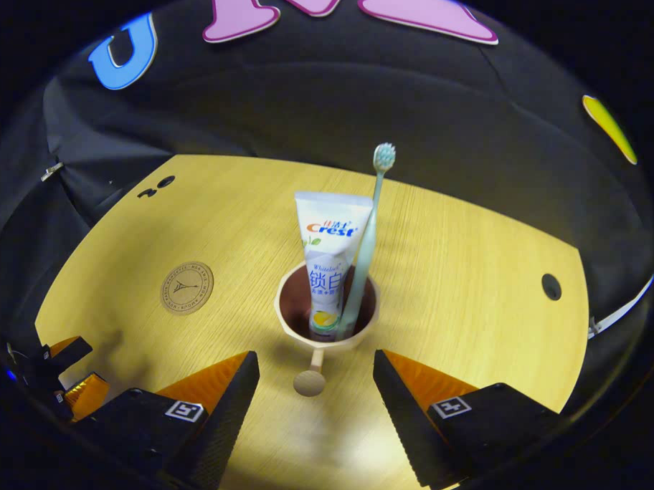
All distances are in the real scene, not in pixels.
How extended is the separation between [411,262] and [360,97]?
25.9cm

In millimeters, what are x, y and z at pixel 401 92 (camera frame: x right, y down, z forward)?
(98, -217, 216)

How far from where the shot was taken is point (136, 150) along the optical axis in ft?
1.587

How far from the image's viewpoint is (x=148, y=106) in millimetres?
309

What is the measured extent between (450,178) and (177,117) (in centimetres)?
57.2

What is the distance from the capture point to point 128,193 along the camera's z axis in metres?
0.474

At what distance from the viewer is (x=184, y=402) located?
0.059 metres

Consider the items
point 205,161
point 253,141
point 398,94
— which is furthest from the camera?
point 205,161

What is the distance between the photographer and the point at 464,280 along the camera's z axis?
0.260 metres

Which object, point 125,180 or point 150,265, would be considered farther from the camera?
point 125,180

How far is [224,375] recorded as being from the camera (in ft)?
0.321

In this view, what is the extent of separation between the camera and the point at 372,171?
390 mm

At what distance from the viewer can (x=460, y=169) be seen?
0.298 meters

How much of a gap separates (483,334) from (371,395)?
15.4 centimetres

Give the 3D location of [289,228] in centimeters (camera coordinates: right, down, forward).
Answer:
(-5.5, -2.7, 33.2)

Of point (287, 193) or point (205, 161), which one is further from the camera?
point (205, 161)

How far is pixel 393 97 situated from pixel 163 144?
0.619 metres

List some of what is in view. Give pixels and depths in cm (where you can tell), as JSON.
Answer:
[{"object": "beige cup", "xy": [328, 345], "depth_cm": 13.9}, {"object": "coaster", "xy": [187, 289], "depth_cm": 27.2}, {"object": "white toothpaste tube", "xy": [328, 256]}, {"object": "pale green toothbrush", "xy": [369, 223]}, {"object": "wooden desktop", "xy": [462, 274], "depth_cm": 26.6}]
